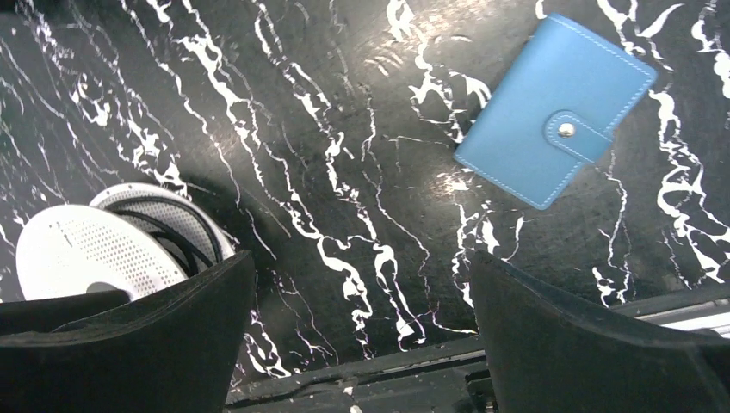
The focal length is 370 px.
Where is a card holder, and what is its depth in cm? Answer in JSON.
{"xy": [573, 85], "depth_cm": 22.6}
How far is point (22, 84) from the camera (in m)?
0.351
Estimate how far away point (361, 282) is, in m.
0.339
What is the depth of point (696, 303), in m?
0.276
